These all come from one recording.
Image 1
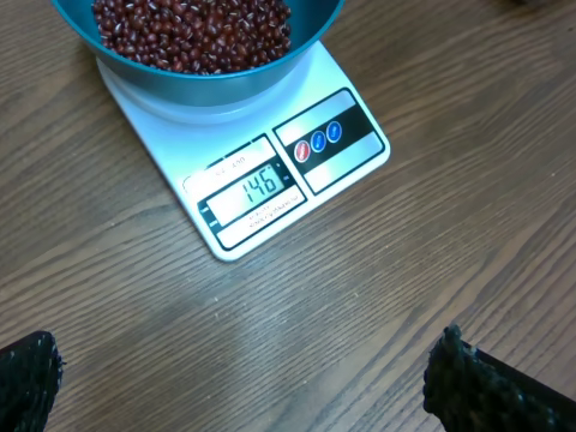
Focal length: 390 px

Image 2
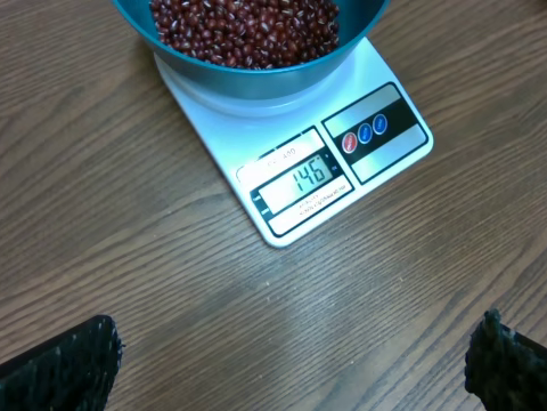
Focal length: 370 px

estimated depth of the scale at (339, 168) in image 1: 28 cm
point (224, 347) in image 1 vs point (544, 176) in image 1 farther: point (544, 176) in image 1
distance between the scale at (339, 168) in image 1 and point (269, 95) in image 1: 7 cm
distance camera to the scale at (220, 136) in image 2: 26 cm
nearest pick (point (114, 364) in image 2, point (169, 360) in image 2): point (114, 364) in image 2
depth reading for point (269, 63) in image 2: 24 cm
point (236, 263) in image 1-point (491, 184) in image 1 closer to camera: point (236, 263) in image 1
